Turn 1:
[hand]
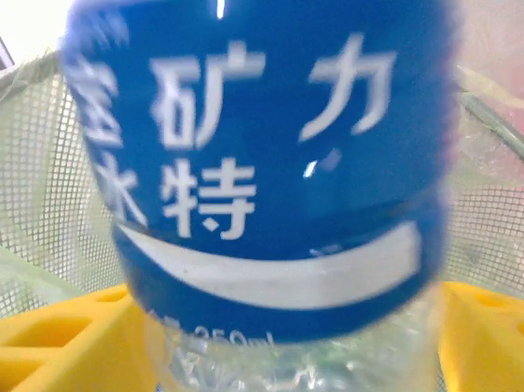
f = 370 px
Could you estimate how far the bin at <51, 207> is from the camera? Estimated at 17.0 cm.
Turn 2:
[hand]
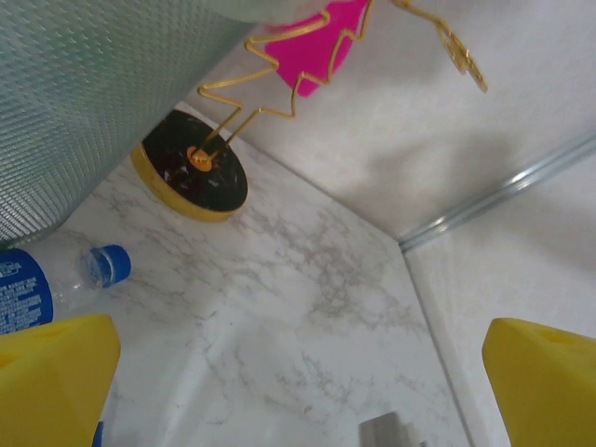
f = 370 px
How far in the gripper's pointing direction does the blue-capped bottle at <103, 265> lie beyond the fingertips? I'd say 14.5 cm.
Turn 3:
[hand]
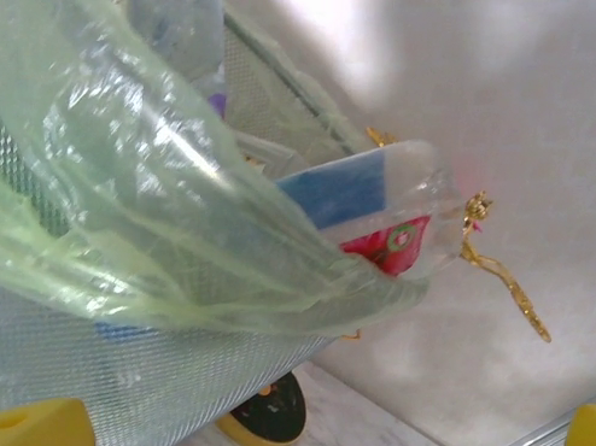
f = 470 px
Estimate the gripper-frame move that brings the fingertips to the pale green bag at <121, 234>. I'd say 6.6 cm to the left, 1.2 cm up and 6.7 cm forward.
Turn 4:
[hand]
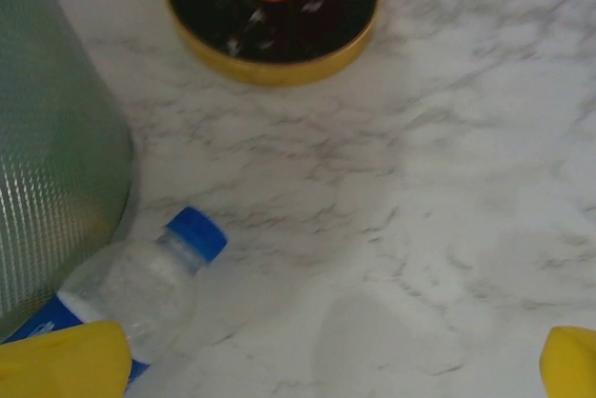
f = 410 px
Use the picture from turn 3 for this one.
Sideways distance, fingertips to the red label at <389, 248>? Roughly 2.4 cm to the right.
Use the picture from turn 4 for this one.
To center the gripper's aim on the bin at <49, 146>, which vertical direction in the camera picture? Up, as the camera sees it.
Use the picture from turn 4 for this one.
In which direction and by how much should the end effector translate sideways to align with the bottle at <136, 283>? 9.5 cm to the left or so.
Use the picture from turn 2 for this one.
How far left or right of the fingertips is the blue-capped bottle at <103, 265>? Roughly 14.6 cm to the left.
